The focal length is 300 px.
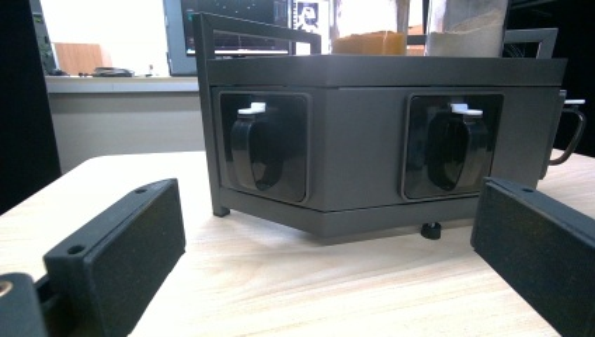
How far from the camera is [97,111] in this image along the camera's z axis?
1410mm

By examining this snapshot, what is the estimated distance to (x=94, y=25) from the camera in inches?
131.43

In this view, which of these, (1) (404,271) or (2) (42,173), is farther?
(2) (42,173)

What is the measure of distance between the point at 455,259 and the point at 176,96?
1511mm

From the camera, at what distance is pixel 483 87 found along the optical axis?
0.659 feet

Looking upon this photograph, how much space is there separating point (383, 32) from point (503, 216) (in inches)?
7.48

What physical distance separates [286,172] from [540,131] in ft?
0.634

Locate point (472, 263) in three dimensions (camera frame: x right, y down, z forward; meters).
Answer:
(0.112, 0.061, 0.193)

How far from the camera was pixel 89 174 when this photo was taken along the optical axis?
1.208 ft

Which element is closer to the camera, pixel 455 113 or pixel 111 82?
pixel 455 113

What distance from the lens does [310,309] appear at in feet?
0.500

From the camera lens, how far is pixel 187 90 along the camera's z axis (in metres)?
1.482

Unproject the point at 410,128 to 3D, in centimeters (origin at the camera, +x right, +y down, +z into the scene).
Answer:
(7.4, -2.6, 19.6)

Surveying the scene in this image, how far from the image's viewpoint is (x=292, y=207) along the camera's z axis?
210 mm

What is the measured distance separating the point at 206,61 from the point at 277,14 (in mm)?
1799

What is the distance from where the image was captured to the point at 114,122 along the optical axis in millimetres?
1445

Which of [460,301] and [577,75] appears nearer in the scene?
[460,301]

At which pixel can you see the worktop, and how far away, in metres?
(295,281), 0.175 metres
